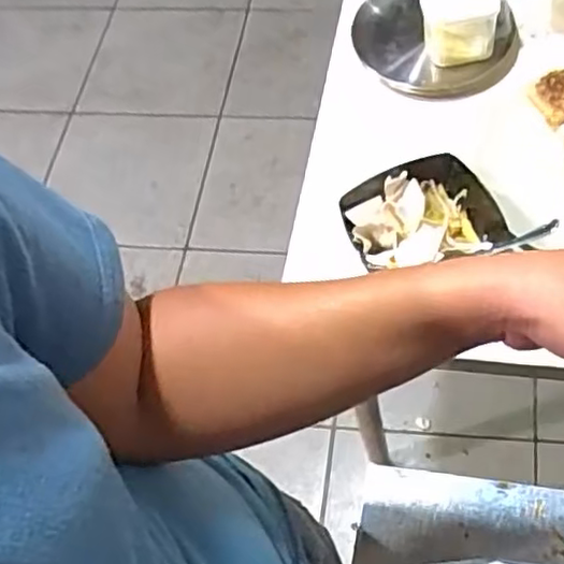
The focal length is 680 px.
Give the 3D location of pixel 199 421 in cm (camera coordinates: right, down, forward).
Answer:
(-4.1, 7.5, 37.5)

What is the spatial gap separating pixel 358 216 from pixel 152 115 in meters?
1.348

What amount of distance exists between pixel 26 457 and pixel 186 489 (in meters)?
0.184

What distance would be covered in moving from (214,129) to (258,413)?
1.541 metres

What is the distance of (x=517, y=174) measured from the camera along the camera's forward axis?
2.619 ft

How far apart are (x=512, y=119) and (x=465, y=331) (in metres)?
0.516

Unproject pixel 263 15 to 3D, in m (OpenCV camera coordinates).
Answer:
(-0.033, -0.756, 2.000)

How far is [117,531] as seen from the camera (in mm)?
259

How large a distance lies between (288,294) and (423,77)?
0.556 meters

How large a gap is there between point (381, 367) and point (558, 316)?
94 millimetres

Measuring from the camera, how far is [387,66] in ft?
2.718

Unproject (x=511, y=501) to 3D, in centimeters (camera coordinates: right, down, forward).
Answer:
(19.0, 18.0, 52.7)

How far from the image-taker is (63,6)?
2.211 m

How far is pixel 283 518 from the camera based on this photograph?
46.9cm

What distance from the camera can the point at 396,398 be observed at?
138.9 centimetres

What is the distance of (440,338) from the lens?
0.327 m

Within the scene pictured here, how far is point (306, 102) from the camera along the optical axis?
1.931 m

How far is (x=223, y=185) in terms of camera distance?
5.735 ft
